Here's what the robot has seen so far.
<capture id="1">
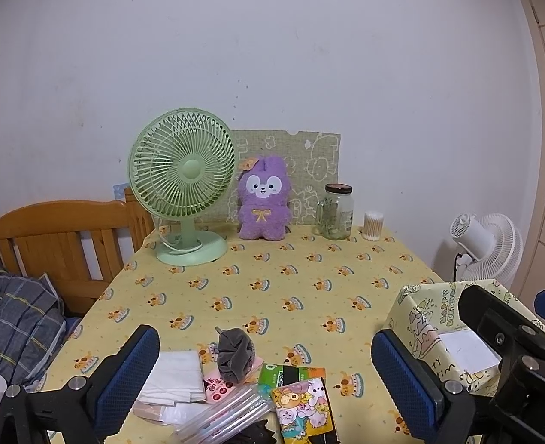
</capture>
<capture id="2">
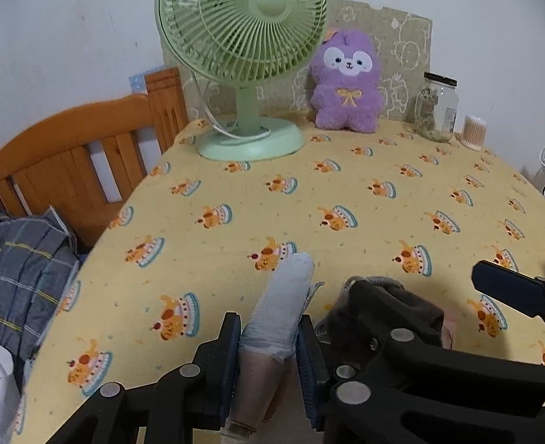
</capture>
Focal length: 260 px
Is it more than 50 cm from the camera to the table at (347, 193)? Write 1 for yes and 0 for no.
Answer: 0
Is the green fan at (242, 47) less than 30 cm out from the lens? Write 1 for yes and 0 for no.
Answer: 1
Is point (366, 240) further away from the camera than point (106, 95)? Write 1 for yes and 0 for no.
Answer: 0
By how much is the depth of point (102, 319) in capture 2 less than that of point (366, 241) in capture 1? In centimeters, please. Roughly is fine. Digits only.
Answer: 52
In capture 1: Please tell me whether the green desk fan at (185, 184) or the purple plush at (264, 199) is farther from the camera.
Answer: purple plush
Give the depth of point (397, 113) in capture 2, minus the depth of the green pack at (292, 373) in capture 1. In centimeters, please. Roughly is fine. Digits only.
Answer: 28
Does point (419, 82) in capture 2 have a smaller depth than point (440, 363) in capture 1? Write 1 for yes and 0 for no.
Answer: 0
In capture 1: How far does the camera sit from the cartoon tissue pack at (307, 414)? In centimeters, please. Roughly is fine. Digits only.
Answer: 19
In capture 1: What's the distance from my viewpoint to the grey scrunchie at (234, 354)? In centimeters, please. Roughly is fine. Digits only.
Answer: 24
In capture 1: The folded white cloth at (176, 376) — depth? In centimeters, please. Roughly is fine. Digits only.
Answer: 23
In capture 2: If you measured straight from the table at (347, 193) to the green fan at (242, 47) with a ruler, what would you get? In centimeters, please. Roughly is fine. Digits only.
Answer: 19
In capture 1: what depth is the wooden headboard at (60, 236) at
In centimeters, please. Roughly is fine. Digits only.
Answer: 70
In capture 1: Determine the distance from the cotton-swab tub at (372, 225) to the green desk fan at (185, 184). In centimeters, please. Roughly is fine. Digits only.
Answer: 49
